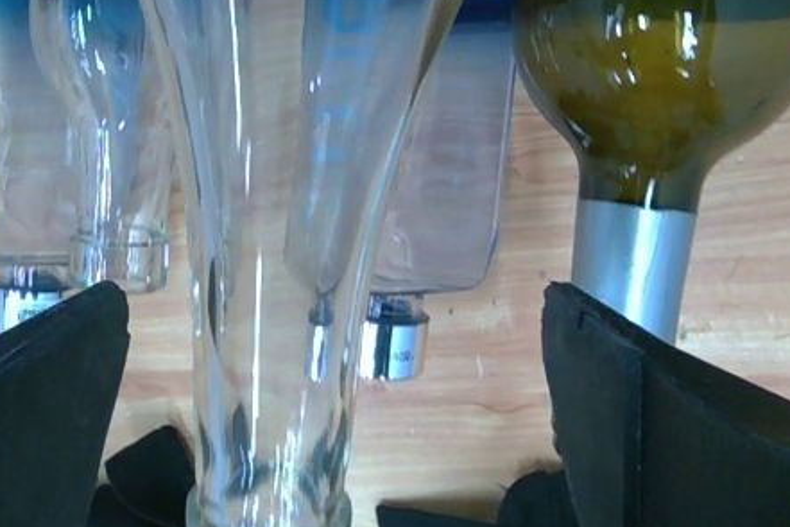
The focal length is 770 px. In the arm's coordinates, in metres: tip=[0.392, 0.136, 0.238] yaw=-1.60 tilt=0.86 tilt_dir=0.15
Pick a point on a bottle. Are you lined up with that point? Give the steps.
Bottle: at (674, 2)
Going straight down, the gripper lands at: (333, 300)
Error right in the image ≈ 0.068 m
Error up in the image ≈ 0.062 m
Image right, in the arm's axes = (cos(yaw), sin(yaw)) = (cos(-1.60), sin(-1.60)) = (-0.029, -1.000)
Image up, in the arm's axes = (-sin(yaw), cos(yaw)) = (1.000, -0.029)
Move = error right × image right + error up × image up = 0.068 × (-0.029, -1.000) + 0.062 × (1.000, -0.029) = (0.060, -0.070) m
Target = tip + move = (0.392, 0.136) + (0.060, -0.070) = (0.452, 0.066) m
Distance to move = √(0.060² + (-0.070)²) = 0.092 m
Lined up (within 0.02 m)? 0.092 ≥ 0.02, so no
